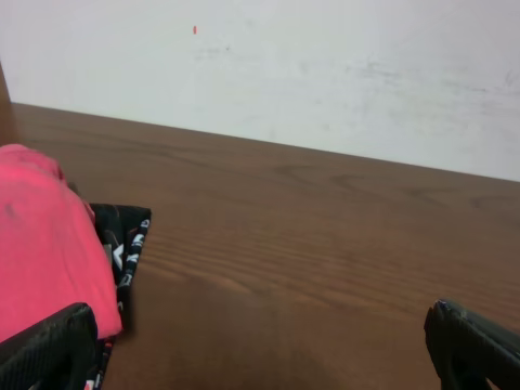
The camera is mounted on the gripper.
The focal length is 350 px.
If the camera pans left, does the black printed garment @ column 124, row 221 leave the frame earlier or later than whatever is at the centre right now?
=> Later
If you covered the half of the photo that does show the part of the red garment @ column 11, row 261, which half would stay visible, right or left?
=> Right
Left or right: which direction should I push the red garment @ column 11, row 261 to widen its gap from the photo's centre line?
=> Left
